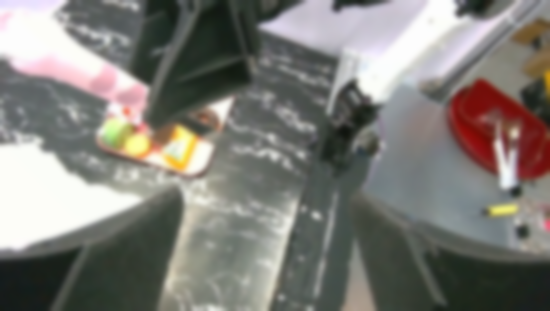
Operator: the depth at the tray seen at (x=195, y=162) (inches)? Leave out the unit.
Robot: 22.1
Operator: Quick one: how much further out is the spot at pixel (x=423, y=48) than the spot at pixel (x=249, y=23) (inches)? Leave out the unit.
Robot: 9.8
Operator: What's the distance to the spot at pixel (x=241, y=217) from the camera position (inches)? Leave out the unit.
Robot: 21.0
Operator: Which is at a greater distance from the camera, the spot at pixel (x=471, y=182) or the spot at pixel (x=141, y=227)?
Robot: spot at pixel (x=471, y=182)
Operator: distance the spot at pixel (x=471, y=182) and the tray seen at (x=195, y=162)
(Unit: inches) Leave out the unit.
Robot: 26.0
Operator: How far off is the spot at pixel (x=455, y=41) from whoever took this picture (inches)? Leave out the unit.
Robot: 27.6
